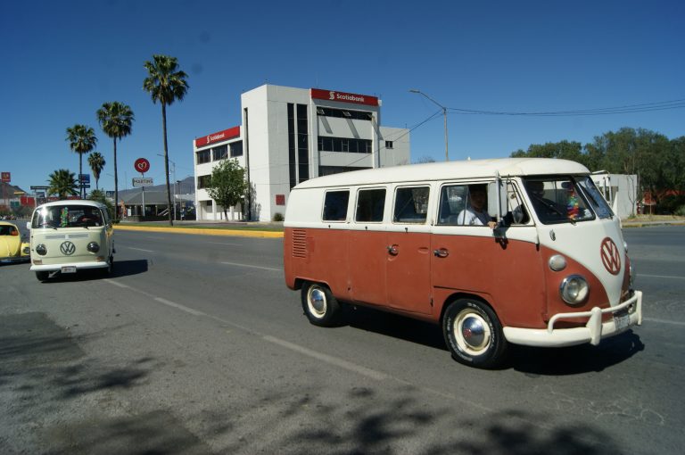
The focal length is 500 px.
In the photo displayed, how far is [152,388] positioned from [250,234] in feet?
86.1

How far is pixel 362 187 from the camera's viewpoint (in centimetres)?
646

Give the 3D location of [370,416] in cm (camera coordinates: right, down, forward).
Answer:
(24, 160, 422)

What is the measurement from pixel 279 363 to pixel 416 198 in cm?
246

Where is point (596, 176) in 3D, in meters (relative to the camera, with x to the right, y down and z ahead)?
(2.96, -0.60, 5.80)

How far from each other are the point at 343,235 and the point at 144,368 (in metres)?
2.87

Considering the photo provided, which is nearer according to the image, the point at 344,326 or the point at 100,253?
the point at 344,326

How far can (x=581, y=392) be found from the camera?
4.57 meters

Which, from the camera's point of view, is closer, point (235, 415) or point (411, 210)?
point (235, 415)

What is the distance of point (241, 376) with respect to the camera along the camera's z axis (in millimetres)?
5277

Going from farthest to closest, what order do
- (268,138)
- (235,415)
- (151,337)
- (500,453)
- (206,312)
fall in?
(268,138) > (206,312) > (151,337) > (235,415) > (500,453)

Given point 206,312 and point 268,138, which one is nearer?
point 206,312

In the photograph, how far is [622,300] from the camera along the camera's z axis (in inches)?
198

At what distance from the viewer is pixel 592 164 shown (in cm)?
7131

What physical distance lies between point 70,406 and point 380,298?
3.45 meters

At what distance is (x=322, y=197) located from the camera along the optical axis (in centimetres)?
707

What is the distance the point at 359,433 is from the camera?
3.93m

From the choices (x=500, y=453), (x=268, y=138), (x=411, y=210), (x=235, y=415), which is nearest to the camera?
(x=500, y=453)

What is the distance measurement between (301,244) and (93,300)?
5.36m

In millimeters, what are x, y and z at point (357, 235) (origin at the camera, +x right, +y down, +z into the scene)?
(189, 98, 6406)

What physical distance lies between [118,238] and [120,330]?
89.5 feet

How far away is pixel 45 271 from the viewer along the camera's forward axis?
13.1 meters

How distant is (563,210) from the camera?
498 cm
